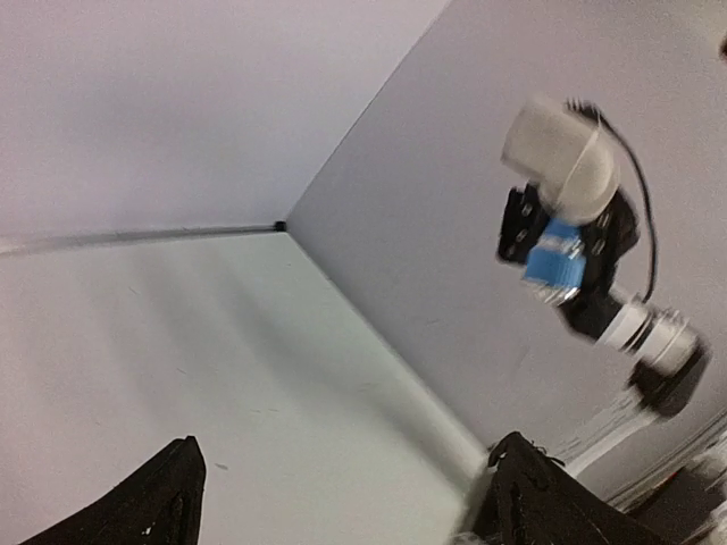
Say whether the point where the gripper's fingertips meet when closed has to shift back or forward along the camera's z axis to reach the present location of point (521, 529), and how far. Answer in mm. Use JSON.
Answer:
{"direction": "back", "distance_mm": 18}

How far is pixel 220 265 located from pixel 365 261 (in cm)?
33.6

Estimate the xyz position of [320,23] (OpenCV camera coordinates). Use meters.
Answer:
(-0.055, -0.404, 0.557)

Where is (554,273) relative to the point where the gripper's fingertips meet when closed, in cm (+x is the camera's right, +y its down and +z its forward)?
(12.2, -4.7, 12.1)

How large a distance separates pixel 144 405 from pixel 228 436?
11.4 cm

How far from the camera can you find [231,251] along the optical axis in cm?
73.4

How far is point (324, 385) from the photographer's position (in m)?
0.636

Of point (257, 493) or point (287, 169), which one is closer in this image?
point (257, 493)

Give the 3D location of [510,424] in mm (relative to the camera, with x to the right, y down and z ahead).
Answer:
(337, 342, 740)

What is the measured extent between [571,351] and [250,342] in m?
0.608

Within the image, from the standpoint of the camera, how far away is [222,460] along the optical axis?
41.1 cm

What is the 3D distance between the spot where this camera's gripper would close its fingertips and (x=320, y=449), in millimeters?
488

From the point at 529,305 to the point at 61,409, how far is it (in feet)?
2.558

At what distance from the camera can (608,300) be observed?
34.8 cm

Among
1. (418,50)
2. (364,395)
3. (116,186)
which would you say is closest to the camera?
(116,186)

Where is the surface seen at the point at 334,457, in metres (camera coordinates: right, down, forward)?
(-0.029, 0.287, 0.531)

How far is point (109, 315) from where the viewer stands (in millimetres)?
445

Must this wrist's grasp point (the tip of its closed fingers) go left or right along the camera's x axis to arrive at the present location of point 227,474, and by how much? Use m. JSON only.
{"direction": "left", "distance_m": 0.152}

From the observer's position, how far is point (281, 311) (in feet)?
2.314

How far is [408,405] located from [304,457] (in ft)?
1.008

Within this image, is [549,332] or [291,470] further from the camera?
[549,332]

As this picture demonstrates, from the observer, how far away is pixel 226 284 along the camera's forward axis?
65.9cm

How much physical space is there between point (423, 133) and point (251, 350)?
0.563 metres

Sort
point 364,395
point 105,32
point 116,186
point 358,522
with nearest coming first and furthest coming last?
point 105,32
point 358,522
point 116,186
point 364,395

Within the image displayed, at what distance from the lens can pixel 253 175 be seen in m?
0.760

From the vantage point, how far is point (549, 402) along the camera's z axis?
2.293 ft
